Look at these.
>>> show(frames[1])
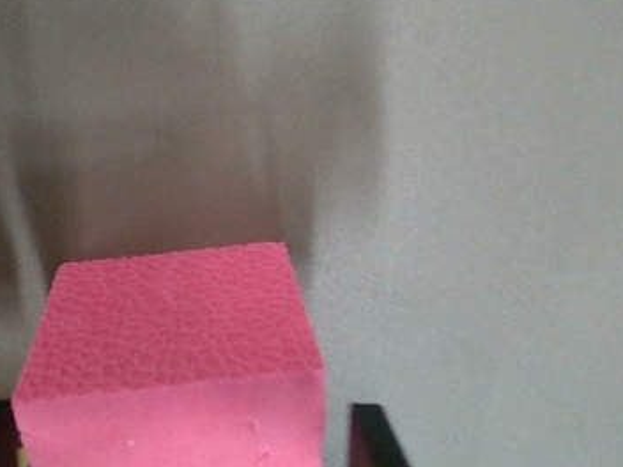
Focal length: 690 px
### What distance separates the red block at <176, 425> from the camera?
12.7 cm

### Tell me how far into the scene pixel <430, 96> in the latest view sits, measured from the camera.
17.5 cm

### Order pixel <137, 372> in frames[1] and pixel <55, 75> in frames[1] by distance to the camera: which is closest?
Pixel <137, 372> in frames[1]

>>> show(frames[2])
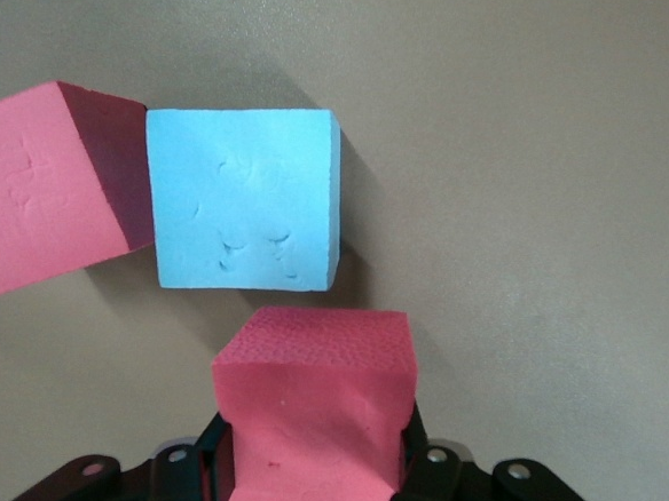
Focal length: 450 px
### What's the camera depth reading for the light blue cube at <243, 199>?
14.9 cm

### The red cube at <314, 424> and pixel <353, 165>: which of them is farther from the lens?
Pixel <353, 165>

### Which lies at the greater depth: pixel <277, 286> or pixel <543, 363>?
Pixel <543, 363>

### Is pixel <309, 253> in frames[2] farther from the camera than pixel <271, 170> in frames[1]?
No

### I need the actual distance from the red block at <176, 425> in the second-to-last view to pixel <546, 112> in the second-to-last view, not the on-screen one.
12.1 cm

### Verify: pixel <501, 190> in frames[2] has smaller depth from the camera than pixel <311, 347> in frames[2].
No

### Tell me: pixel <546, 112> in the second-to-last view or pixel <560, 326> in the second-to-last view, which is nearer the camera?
Pixel <546, 112> in the second-to-last view

